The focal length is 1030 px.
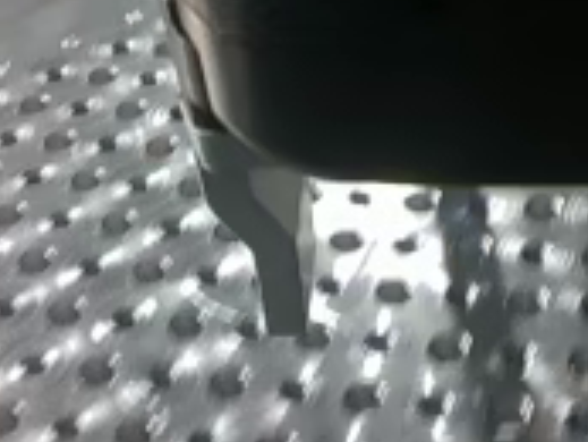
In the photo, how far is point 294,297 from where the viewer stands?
16.2 cm

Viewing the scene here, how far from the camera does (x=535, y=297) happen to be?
211 millimetres

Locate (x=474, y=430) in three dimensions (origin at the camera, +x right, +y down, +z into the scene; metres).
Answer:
(0.034, 0.039, 0.189)

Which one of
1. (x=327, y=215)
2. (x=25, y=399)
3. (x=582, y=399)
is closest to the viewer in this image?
(x=582, y=399)

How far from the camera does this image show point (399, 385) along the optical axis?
20.0 centimetres

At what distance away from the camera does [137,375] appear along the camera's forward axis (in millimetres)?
215

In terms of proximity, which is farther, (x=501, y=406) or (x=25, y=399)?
(x=25, y=399)

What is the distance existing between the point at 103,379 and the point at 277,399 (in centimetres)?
3.8

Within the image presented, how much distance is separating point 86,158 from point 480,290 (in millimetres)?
112

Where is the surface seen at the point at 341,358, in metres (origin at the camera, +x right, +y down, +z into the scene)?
(0.010, 0.028, 0.208)

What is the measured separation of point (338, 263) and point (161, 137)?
7.0 centimetres

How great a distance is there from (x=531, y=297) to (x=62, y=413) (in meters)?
0.10

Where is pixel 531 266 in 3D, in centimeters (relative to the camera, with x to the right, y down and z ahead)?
(5.1, 1.0, 21.7)

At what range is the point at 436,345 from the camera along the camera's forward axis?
206 millimetres

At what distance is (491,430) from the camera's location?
18.8cm

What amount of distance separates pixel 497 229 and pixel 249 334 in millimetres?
60

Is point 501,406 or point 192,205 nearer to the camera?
point 501,406

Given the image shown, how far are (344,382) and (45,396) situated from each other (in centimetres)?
6.1

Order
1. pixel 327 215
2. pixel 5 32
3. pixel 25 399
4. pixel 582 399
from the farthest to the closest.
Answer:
1. pixel 5 32
2. pixel 327 215
3. pixel 25 399
4. pixel 582 399

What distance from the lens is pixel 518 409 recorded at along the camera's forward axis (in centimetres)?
19.1

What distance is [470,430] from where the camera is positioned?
0.621ft

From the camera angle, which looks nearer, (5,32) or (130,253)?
(130,253)

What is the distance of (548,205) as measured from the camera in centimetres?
23.0
